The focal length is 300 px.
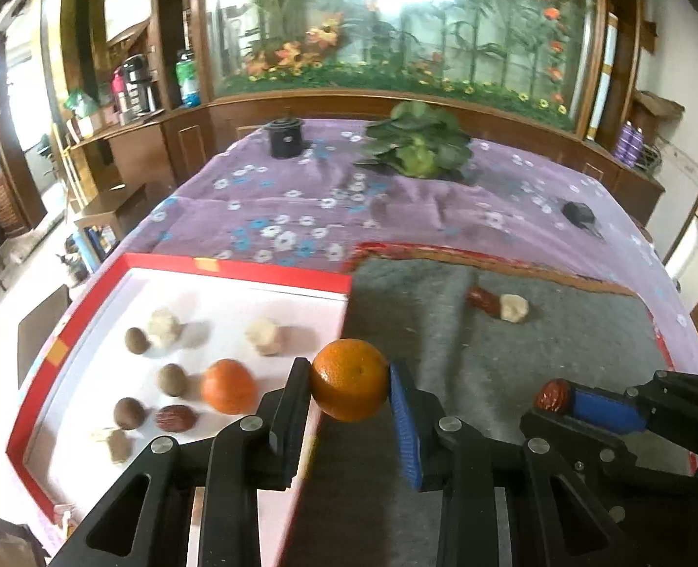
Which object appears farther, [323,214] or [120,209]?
[120,209]

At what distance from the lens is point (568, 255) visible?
30.9 centimetres

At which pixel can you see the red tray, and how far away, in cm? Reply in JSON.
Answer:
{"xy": [235, 267], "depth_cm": 25.2}

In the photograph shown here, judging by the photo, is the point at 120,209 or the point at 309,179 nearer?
the point at 309,179

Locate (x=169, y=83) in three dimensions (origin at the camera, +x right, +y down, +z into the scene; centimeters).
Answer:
(-90.1, -102.5, 106.4)

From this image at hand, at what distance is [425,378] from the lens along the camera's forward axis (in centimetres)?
20.1

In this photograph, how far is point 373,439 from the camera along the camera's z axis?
0.559ft

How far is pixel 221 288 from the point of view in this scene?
0.261m

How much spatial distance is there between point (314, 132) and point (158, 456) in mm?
647

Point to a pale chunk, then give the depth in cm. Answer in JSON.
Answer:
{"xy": [514, 309], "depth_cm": 23.4}

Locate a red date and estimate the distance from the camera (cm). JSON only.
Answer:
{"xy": [175, 418], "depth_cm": 15.5}

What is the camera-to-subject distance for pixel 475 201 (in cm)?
38.5

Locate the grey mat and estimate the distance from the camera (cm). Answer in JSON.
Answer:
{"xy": [538, 349], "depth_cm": 22.0}

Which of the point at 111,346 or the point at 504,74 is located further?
the point at 504,74

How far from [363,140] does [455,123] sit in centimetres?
22.0

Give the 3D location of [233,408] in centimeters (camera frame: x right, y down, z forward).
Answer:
(-7.0, 7.5, 16.1)

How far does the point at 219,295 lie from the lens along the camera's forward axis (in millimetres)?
253

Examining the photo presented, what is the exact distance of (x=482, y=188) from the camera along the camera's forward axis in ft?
1.305

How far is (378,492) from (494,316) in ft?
0.572

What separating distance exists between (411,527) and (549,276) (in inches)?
10.97

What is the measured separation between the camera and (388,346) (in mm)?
222

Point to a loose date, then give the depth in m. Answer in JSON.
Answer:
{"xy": [484, 301], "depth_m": 0.242}
